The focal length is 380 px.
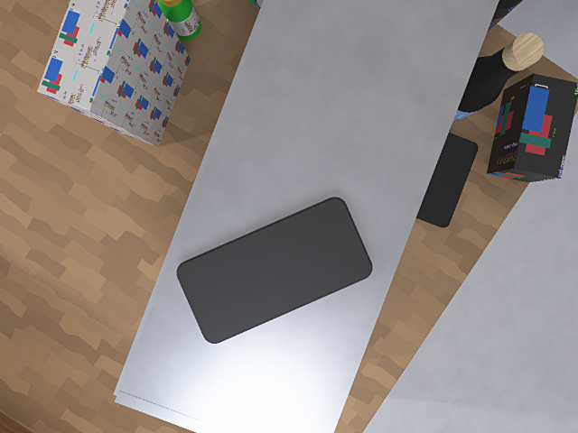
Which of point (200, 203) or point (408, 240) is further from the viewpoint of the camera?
point (408, 240)

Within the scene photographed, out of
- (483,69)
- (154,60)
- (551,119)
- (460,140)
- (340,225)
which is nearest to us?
(340,225)

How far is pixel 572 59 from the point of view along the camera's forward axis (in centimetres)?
133.3

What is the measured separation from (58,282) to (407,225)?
53.4cm

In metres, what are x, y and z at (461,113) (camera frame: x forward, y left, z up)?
(0.480, -0.220, 0.132)

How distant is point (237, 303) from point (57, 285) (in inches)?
16.09

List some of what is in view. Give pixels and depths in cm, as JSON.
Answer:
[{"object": "box", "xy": [117, 66], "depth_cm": 39.8}, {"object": "phone", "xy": [275, 270], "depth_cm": 32.6}]

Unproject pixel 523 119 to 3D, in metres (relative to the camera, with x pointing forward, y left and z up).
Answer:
(0.521, -0.324, 0.134)

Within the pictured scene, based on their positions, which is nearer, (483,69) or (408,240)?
(483,69)

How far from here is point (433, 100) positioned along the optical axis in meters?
0.34

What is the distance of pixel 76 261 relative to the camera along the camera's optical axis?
584mm

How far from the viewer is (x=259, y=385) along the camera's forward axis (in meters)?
0.34

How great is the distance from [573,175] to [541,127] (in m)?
1.05

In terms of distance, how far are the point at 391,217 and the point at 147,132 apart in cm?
36.7

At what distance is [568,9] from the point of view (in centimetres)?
133.1

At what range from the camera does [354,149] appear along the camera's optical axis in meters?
0.33

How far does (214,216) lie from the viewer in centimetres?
33.3

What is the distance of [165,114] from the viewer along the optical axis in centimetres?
56.6
